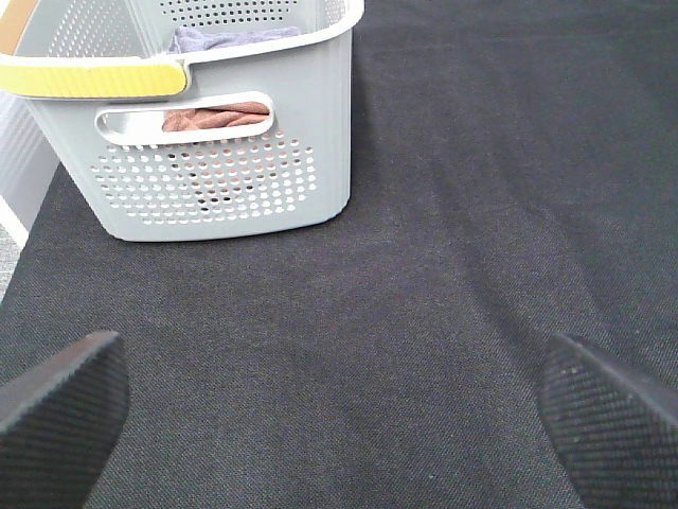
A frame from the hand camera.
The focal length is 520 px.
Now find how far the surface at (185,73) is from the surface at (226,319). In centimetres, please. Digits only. 19.1
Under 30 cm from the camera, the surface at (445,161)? no
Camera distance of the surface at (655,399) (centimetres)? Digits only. 8.9
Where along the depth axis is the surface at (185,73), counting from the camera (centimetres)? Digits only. 32.0
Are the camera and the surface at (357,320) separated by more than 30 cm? yes
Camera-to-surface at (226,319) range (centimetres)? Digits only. 41.4
